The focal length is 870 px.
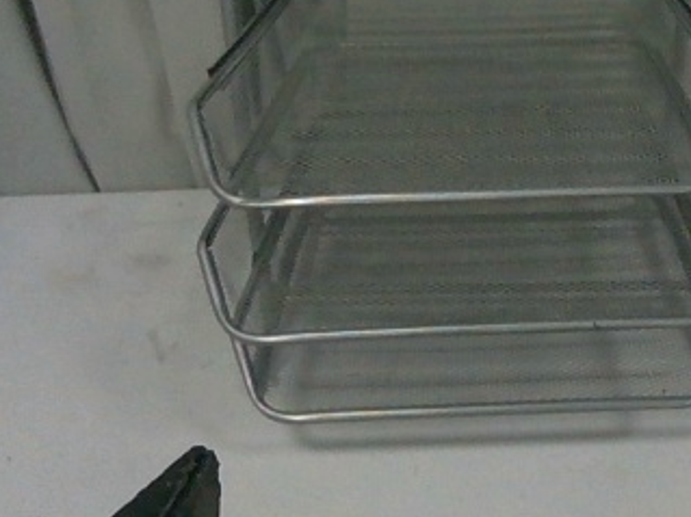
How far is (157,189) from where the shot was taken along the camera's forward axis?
31.95 inches

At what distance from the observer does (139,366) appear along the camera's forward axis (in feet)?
1.95

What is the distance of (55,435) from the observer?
54.4 centimetres

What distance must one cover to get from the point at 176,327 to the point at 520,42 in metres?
0.35

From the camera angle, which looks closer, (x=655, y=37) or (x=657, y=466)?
(x=657, y=466)

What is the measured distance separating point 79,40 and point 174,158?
12.5cm

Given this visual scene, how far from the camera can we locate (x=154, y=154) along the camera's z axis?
78.9 cm

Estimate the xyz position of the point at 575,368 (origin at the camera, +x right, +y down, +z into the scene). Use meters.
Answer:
(0.145, 0.070, 0.531)

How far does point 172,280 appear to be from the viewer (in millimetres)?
678

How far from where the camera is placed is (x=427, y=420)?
507 millimetres

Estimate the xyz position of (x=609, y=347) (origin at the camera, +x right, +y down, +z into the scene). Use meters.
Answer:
(0.172, 0.058, 0.546)

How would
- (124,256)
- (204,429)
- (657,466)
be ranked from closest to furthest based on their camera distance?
(657,466) < (204,429) < (124,256)

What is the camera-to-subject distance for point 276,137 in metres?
0.57

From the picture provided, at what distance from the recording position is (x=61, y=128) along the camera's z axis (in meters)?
0.78

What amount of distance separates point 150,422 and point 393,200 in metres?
0.24

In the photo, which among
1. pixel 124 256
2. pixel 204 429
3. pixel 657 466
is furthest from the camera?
pixel 124 256

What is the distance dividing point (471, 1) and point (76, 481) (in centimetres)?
45.1

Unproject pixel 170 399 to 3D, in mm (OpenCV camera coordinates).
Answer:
(-108, 88, 559)

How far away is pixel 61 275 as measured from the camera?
70.4cm

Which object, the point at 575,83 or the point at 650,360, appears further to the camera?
the point at 575,83

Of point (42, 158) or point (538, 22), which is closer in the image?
point (538, 22)

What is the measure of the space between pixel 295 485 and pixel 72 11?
43.8cm

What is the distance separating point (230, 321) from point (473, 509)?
0.518 feet
